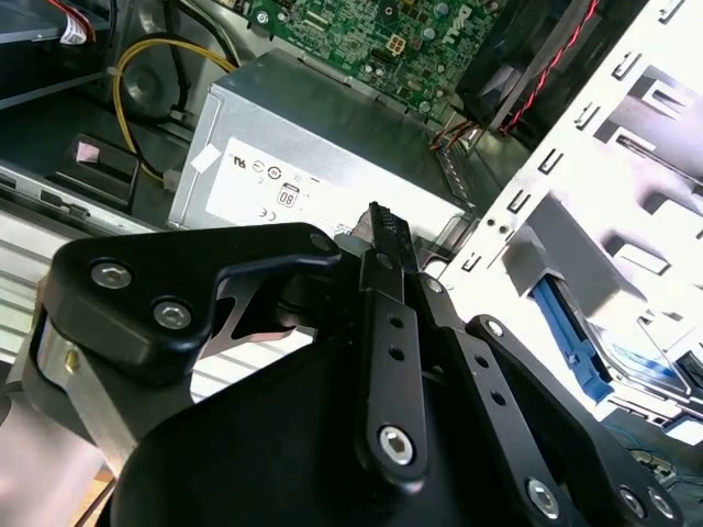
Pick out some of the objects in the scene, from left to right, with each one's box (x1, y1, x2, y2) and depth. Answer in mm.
- yellow cable: [112, 37, 236, 182], 277 mm
- silver power supply: [169, 51, 470, 240], 202 mm
- green circuit board: [217, 0, 504, 123], 306 mm

